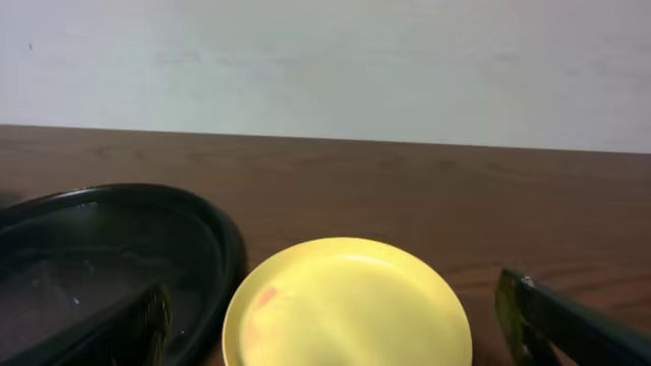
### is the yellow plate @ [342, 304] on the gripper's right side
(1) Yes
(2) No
(1)

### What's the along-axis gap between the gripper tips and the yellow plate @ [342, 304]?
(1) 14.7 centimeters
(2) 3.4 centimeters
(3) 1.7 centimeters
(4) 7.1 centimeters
(1)

